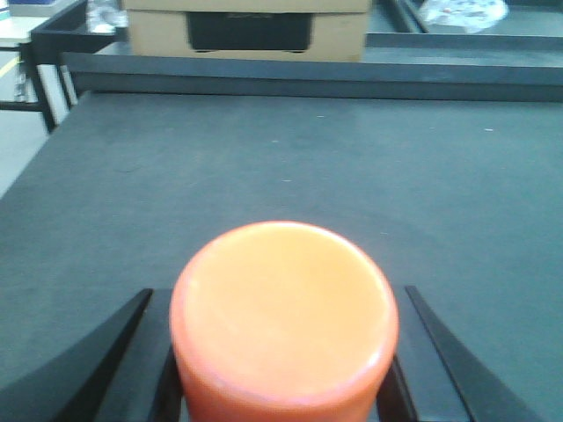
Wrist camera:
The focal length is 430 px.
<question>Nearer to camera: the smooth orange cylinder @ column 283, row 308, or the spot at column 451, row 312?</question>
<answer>the smooth orange cylinder @ column 283, row 308</answer>
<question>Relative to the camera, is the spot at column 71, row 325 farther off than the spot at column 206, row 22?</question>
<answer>no</answer>
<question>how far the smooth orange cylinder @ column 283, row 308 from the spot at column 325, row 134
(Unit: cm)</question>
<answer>about 73 cm</answer>
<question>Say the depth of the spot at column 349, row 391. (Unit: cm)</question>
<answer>about 7 cm</answer>
